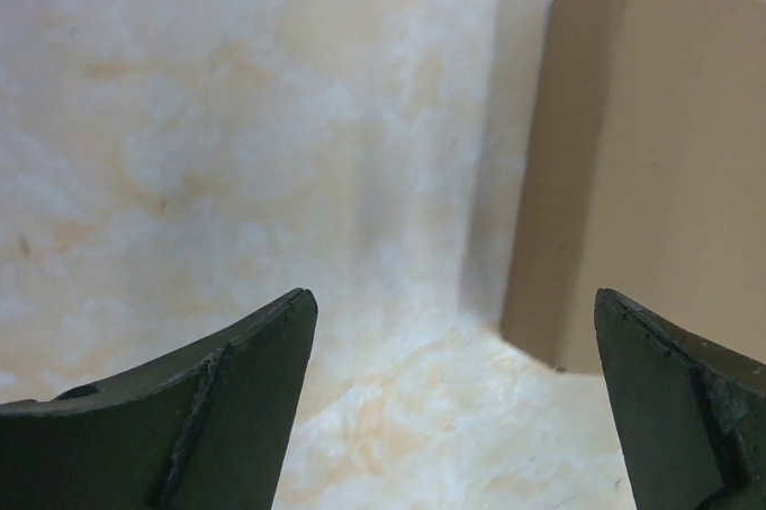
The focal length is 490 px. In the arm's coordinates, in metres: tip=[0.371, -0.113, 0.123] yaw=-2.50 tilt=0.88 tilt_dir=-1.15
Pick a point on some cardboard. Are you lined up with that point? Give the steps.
Cardboard: at (721, 192)
Spot straight below the gripper: (400, 273)
Error right in the image ≈ 0.140 m
Error up in the image ≈ 0.040 m
Image right, in the arm's axes = (cos(yaw), sin(yaw)) = (cos(-2.50), sin(-2.50)) = (-0.801, -0.598)
Image up, in the arm's axes = (-sin(yaw), cos(yaw)) = (0.598, -0.801)
Move = error right * image right + error up * image up = 0.140 * (-0.801, -0.598) + 0.040 * (0.598, -0.801) = (-0.088, -0.116) m
Target = tip + move = (0.371, -0.113) + (-0.088, -0.116) = (0.283, -0.229) m
Distance to move = sqrt((-0.088)^2 + (-0.116)^2) = 0.146 m
Lined up (within 0.02 m)? 0.146 >= 0.02, so no
